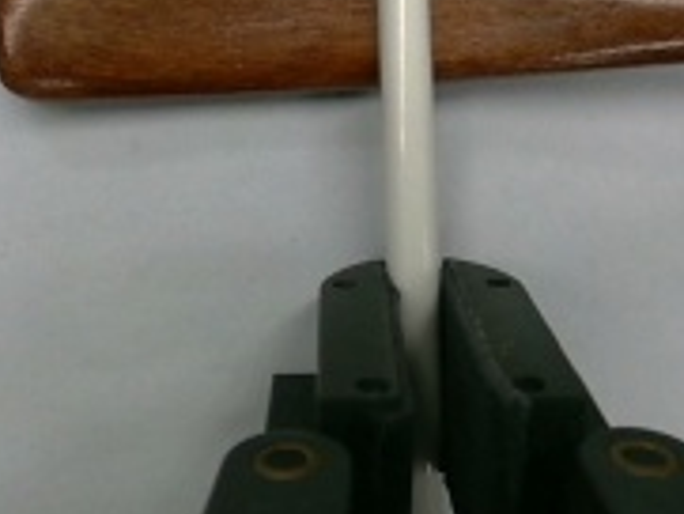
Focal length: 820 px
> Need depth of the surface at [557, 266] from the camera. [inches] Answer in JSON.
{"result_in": 4.3}
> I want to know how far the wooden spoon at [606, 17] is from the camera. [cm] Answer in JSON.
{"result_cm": 10.1}
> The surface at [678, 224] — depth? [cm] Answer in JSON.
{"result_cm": 11.1}
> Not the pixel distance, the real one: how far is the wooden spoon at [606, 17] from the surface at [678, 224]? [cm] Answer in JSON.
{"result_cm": 3.0}
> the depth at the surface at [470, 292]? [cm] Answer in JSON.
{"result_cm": 8.7}
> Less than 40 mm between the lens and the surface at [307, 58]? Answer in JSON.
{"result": false}
